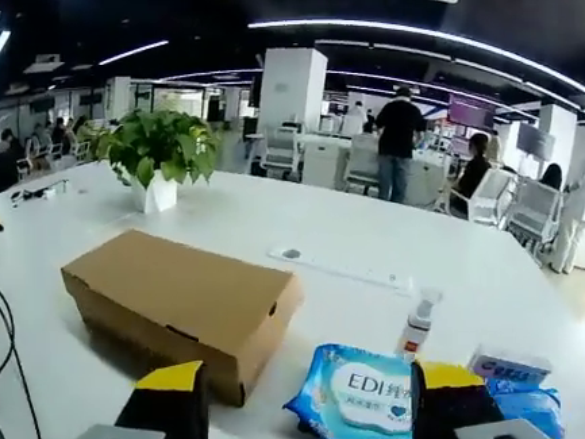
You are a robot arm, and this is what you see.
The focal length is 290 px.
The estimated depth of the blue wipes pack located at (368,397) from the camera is 23.3 centimeters.
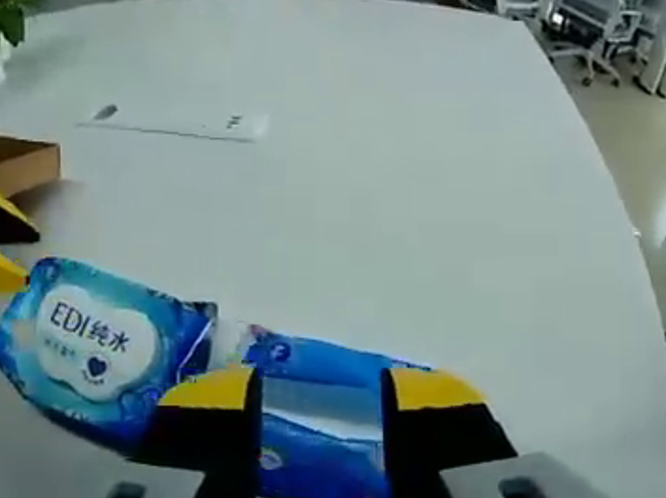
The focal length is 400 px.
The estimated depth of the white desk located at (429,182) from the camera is 39.9 centimeters.
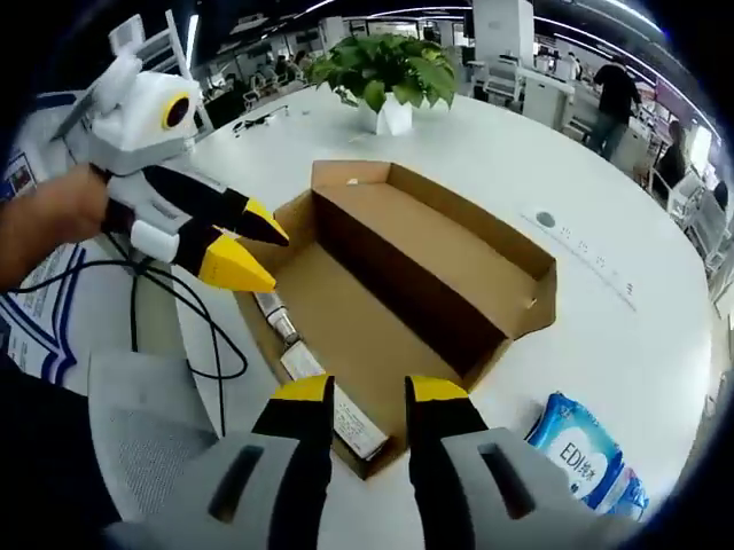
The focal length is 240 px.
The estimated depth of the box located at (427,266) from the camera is 21.1 centimeters.
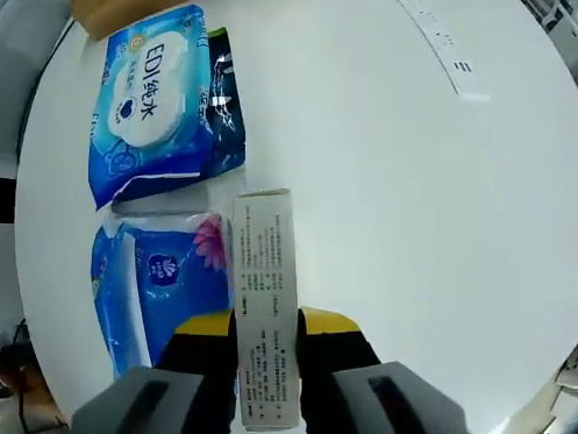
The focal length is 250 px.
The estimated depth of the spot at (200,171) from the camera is 13.8 centimeters.
